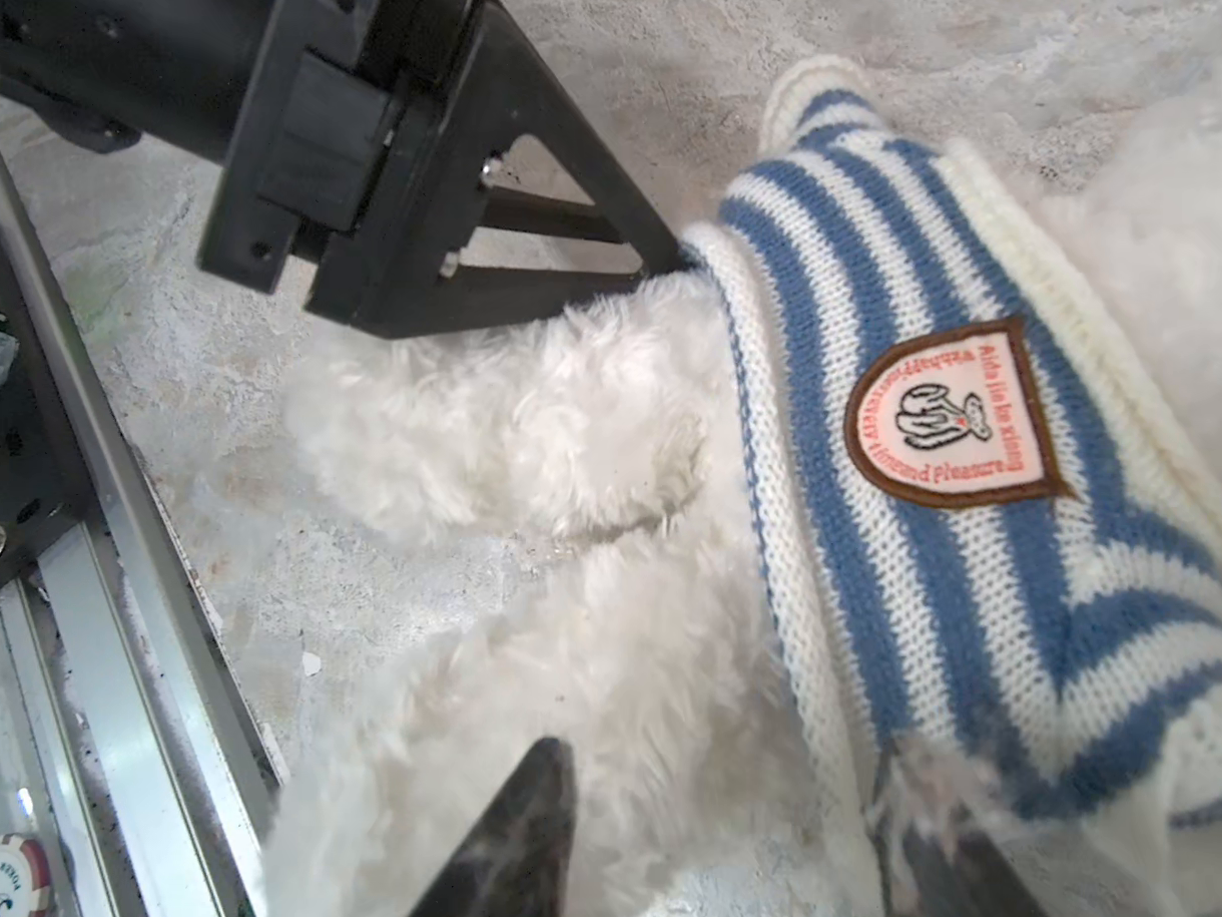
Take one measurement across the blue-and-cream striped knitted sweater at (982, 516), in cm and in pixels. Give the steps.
True span ≈ 7.9 cm
Edge pixels: (783, 646), (1162, 399)
Span in the image = √((1162 − 783)² + (646 − 399)²) = 452 px
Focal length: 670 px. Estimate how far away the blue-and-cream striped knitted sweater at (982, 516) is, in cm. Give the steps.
Depth = focal length × true span / span in the image = 670 × 7.9 / 452 = 11.7 cm
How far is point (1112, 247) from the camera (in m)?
0.14
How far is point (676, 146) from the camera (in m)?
0.28
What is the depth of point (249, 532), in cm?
25.6
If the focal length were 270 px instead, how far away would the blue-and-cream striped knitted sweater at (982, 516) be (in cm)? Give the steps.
Depth = focal length × true span / span in the image = 270 × 7.9 / 452 = 4.7 cm
